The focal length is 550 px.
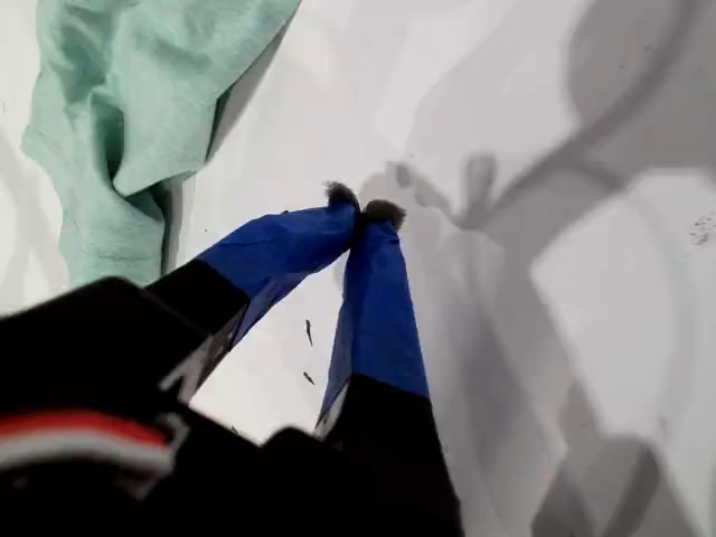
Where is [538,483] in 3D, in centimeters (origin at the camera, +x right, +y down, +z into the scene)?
(5.8, 6.8, 17.5)

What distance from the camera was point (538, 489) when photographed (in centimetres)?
17.5

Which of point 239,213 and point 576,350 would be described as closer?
point 576,350

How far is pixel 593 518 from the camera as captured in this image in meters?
0.165

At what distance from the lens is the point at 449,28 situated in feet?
0.562

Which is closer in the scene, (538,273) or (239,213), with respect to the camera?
(538,273)

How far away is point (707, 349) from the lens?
14.0 cm

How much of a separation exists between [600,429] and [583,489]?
0.068ft

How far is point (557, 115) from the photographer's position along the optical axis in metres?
0.155

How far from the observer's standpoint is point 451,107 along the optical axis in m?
0.174

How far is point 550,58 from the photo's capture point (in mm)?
153

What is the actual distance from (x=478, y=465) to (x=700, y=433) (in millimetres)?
69

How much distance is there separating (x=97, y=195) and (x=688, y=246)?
23.9 centimetres

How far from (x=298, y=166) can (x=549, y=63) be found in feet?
0.337

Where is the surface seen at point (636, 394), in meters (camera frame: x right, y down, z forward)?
(0.078, 0.035, 0.153)

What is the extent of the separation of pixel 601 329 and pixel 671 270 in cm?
2.5

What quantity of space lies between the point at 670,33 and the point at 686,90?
0.014 m

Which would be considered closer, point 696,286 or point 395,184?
point 696,286

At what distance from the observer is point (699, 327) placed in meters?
0.140

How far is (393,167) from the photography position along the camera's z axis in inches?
7.54

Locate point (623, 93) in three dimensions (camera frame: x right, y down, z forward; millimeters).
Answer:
(70, -45, 143)
